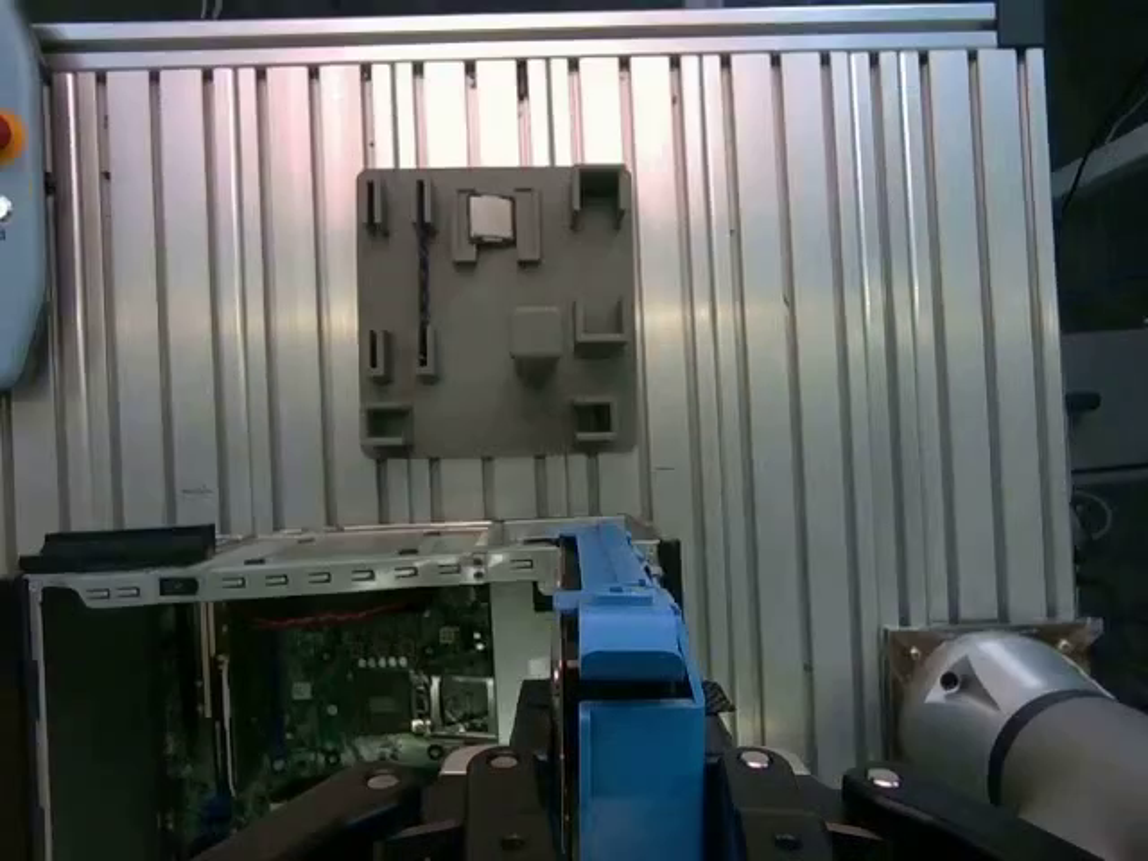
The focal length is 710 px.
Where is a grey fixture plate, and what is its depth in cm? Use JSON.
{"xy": [531, 345], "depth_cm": 39.7}
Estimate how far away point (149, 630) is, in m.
0.50
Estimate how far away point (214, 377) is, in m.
0.53
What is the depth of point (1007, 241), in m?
0.56
